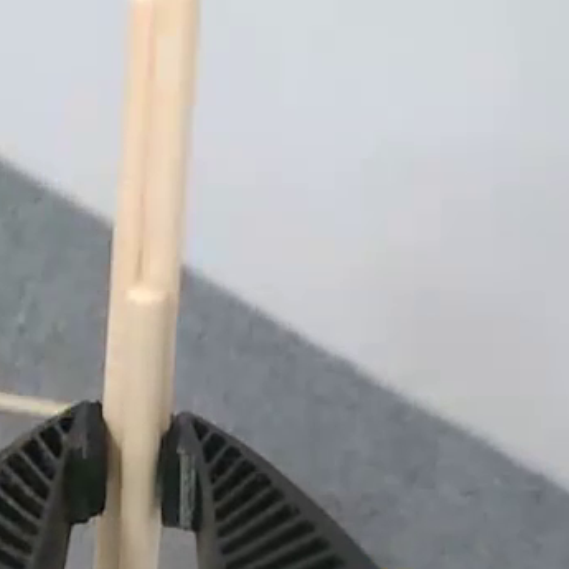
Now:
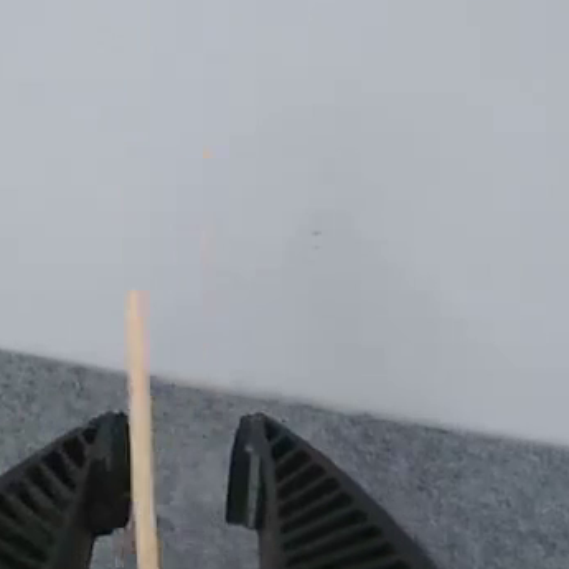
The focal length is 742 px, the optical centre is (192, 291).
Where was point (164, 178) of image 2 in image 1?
[451, 201]
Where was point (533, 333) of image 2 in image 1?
out of view
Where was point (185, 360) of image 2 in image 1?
[387, 369]
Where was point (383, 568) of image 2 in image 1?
on the gripper
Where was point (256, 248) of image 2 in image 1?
[510, 292]
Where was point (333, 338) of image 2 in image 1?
[544, 401]
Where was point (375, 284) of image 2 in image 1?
out of view
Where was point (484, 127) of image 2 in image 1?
out of view
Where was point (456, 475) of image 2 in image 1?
out of view
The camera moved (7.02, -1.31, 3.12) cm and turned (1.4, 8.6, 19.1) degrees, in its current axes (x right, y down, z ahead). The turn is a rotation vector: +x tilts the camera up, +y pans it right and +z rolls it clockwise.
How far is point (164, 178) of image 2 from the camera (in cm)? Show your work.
Match in image 1: (451, 201)
Lens distortion: small
Corrected for the turn = (451, 201) rotated by (-1.4, -8.6, -19.1) degrees = (294, 163)
Shift in x = 294 - 164 = 130 px
Pixels from centre = 294 - 192 = 102 px
Depth = (focal length * move right - pixels from centre * move ahead) / shift = (742 * 7.02 - 102 * 3.12) / 130 = (5208.84 - 318.24) / 130 = 4890.6 / 130 = 37.6 cm
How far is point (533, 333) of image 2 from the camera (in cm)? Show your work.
Match in image 1: out of view, so can't triangulate
Depth: about 42.6 cm
